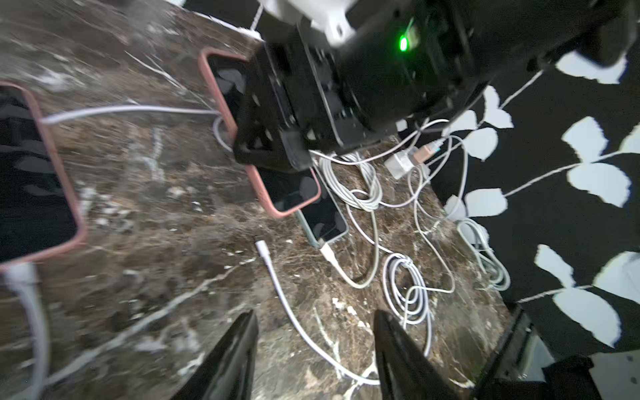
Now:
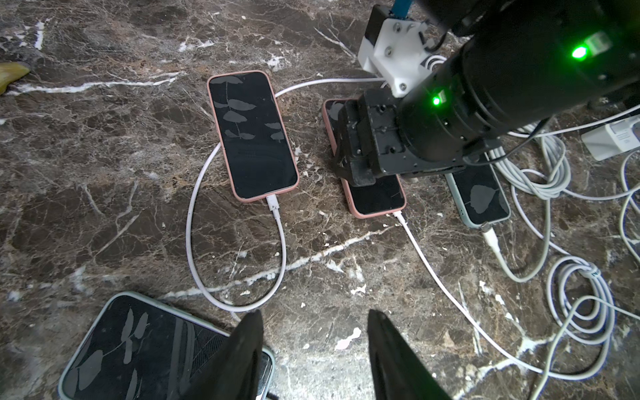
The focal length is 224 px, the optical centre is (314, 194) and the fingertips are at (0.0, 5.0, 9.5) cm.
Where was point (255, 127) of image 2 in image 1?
out of view
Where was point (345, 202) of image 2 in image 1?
[170, 250]
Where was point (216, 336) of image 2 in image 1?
out of view
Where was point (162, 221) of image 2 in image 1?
out of view
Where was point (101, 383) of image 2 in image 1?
out of view
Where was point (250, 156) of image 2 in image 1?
out of view
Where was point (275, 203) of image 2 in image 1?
[28, 276]
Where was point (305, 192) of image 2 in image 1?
[99, 248]
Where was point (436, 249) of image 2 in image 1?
[288, 279]
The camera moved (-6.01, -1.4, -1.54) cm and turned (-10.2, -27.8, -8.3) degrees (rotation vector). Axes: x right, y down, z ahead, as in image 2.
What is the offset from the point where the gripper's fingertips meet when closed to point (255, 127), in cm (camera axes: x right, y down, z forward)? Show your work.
Match in image 1: out of view, so can't triangulate
Depth ≈ 25.8 cm
Right of the camera ≈ -6.7 cm
Down from the camera ≈ -7.2 cm
From the fingertips = (right, down, depth) − fingertips = (-6.7, -7.2, 25.8) − (0.0, 5.0, 9.5) = (-6.7, -12.2, 16.3) cm
Between the fingers? no
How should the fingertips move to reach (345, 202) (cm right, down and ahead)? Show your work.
Match in image 1: (170, 250)
Lens distortion: small
Corrected for the turn = (170, 250) rotated by (10.2, 27.8, 8.3) degrees = (293, 193)
Disparity in x = 293 − 345 = -52 px
Pixels from centre = 293 − 314 = -21 px
Depth = (focal length × move right − pixels from centre × move ahead) ÷ disparity = (224 × (-6.01) − (-21) × (-1.54)) ÷ (-52) = (-1346.24 − 32.34) ÷ (-52) = -1378.58 ÷ (-52) = 26.5 cm
Right of the camera = (x − centre x) × depth ÷ focal length = (345 − 314) × 26.5 ÷ 224 = 3.7 cm
Down from the camera = (y − centre y) × depth ÷ focal length = (202 − 194) × 26.5 ÷ 224 = 0.9 cm
From the fingertips = (right, down, depth) − fingertips = (3.7, 0.9, 26.5) − (0.0, 5.0, 9.5) = (3.7, -4.1, 17.0) cm
Between the fingers? no
